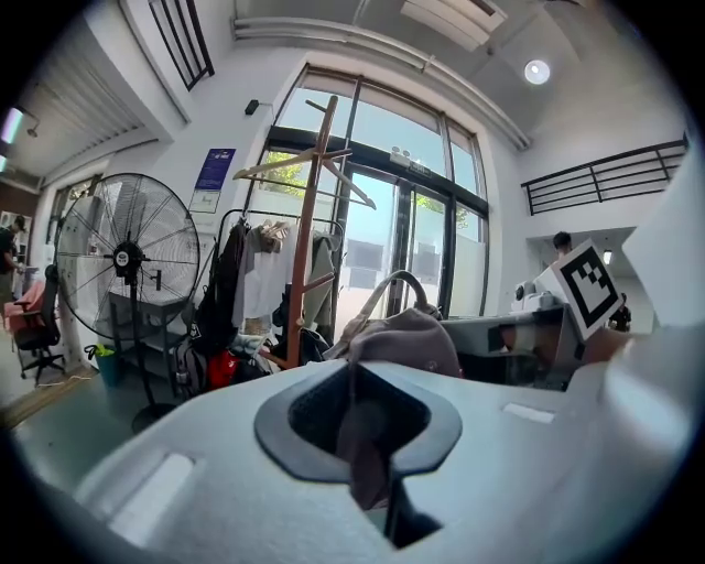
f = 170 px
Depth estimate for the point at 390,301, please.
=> Roughly 1.90 meters.
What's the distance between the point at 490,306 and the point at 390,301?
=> Roughly 1.91 meters.
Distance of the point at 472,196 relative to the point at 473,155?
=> Roughly 1.22 meters.
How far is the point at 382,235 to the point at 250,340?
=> Roughly 1.90 meters.
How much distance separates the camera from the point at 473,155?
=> Roughly 2.44 meters.
